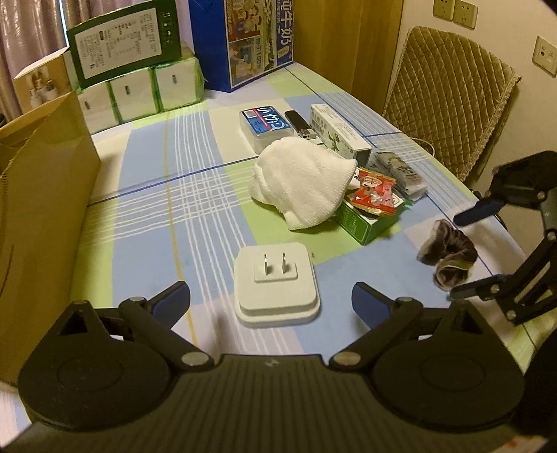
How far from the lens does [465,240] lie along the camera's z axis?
20.0 centimetres

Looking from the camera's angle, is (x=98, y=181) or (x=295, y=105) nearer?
(x=98, y=181)

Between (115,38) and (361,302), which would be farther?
(115,38)

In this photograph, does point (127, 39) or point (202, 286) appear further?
point (127, 39)

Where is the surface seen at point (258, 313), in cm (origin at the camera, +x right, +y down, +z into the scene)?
(-1.0, 6.9, 18.7)

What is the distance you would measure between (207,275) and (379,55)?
102.7cm

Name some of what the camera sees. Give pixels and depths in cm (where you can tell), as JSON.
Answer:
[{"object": "quilted chair", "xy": [449, 98], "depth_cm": 59.5}, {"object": "open cardboard box", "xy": [42, 209]}, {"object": "green carton", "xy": [125, 40], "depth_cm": 30.9}, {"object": "folded white cloth", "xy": [301, 179], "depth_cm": 23.5}, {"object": "blue milk carton", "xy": [258, 38], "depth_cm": 45.9}, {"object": "green box", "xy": [366, 223], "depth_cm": 22.8}]

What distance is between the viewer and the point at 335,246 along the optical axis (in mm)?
243

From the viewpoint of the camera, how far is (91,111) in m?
0.363

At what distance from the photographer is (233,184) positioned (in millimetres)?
303

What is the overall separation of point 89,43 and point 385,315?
524 mm

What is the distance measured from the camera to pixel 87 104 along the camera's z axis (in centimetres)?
34.8

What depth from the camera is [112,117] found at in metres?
0.395

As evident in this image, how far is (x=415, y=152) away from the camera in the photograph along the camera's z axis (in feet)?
1.181

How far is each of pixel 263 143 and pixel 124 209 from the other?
0.645 feet

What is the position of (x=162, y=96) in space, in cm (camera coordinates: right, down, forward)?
(-20.5, -23.1, 41.4)

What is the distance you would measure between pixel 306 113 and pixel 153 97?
11.21 inches

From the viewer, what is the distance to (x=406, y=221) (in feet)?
0.865
